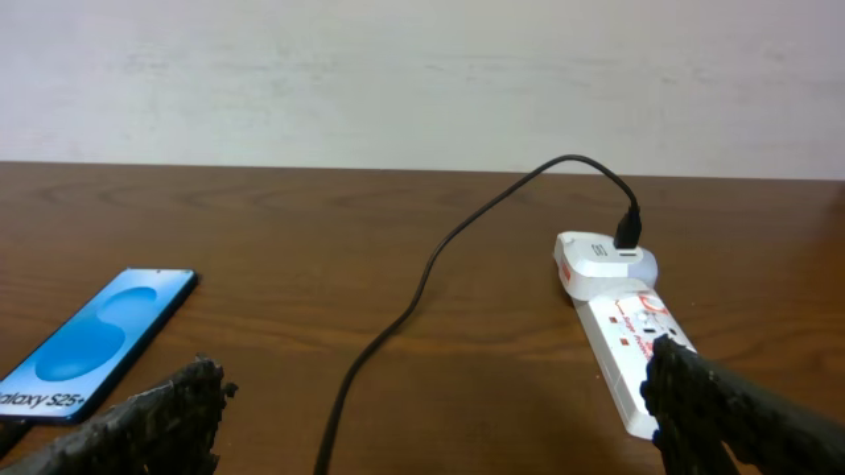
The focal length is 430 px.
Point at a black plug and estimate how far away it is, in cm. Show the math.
Pixel: (629, 228)
Endpoints: (623, 249), (634, 208)
Apparent span = sqrt((634 - 623)**2 + (249 - 208)**2) = 42 px
Real span ~ 3.3 cm
Distance = focal length * real span / apparent span = 430 * 3.3 / 42 = 33.8 cm
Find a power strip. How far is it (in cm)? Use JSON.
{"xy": [609, 275], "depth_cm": 32.3}
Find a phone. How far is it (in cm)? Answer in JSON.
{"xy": [57, 387], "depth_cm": 28.2}
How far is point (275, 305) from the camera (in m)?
0.36
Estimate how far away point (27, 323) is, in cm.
34.2
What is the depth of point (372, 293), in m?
0.38
